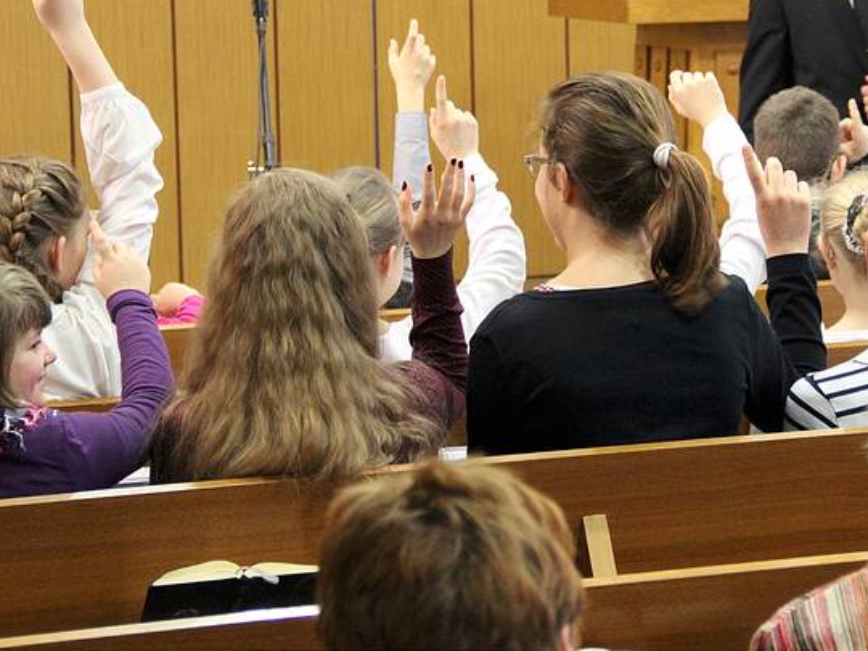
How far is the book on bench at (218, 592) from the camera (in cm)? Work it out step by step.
Edges: (145, 596), (317, 577)
Actual span ~ 20.6 cm
Span in the image = sqrt((317 - 145)**2 + (596 - 577)**2) = 173 px
Focal length ~ 2970 px
Depth = focal length * actual span / span in the image = 2970 * 20.6 / 173 = 353.7 cm
